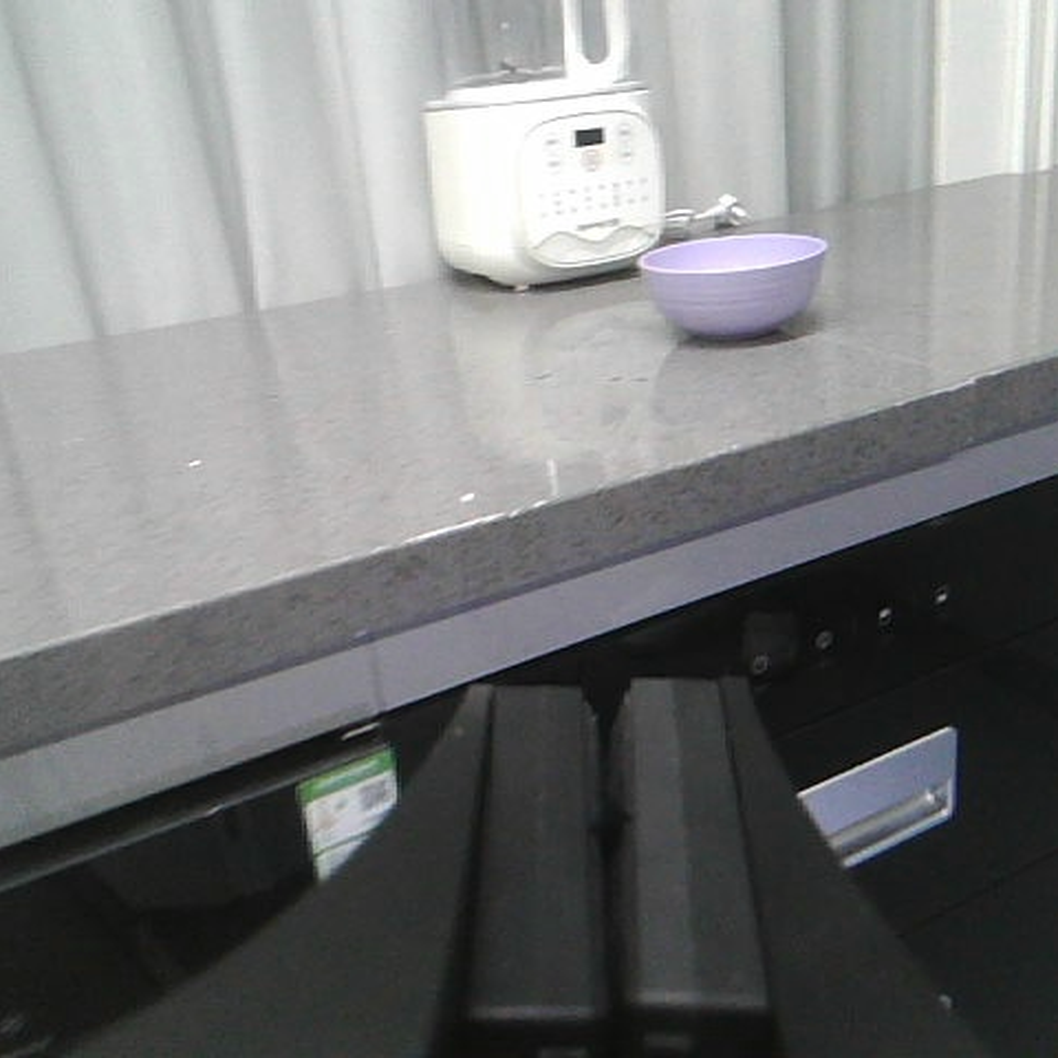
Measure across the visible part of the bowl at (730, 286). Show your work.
Actual size ≈ 11.5 cm
Endpoints: (649, 286), (814, 286)
Size in the image = 814 - 649 = 165 px
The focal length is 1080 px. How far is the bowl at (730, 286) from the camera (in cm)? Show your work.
Distance = focal length × actual size / size in the image = 1080 × 11.5 / 165 = 75.3 cm
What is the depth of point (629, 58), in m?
1.021
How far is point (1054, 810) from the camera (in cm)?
83.4
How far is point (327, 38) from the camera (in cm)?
105.4
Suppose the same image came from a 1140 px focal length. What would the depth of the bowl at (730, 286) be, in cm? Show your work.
Distance = focal length × actual size / size in the image = 1140 × 11.5 / 165 = 79.5 cm
